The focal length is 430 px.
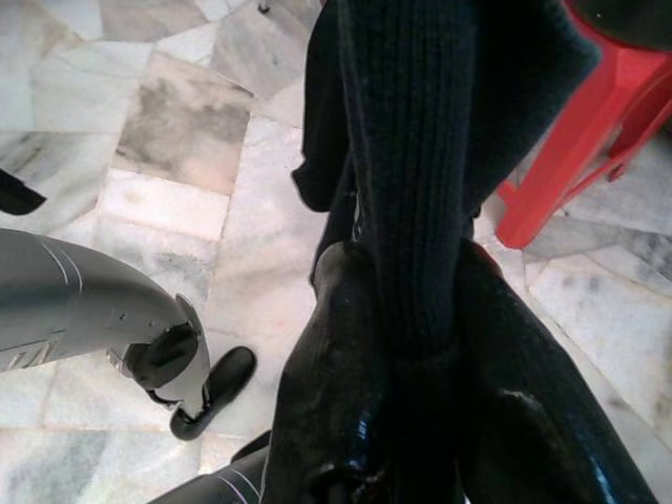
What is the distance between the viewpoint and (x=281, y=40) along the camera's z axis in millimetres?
1084

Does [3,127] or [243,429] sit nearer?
[243,429]

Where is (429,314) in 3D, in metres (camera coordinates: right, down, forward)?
(0.013, 0.009, 0.061)

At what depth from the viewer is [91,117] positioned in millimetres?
1022

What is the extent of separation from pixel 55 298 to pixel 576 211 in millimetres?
925

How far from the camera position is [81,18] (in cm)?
115.2

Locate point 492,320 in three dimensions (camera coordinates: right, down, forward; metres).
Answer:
(0.022, 0.010, 0.061)

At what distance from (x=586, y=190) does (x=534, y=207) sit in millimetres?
237

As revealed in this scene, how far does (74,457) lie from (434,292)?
895 mm

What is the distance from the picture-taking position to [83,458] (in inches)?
28.87

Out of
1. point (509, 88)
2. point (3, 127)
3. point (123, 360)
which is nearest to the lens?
point (509, 88)

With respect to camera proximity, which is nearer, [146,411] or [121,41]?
[146,411]

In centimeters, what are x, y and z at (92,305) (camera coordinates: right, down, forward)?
(-18.0, 4.1, 31.1)

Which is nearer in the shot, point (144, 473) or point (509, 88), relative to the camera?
point (509, 88)

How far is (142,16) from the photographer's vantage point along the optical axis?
1140 mm

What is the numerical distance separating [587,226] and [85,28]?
1.336 m

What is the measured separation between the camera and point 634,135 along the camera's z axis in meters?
0.816

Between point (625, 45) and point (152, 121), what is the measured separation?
3.053ft

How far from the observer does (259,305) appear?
826 millimetres

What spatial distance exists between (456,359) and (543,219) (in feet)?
2.665

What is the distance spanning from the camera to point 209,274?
85.6 cm

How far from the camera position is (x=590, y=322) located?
2.660 ft

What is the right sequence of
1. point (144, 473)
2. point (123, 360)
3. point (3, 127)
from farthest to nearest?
point (3, 127) > point (144, 473) > point (123, 360)
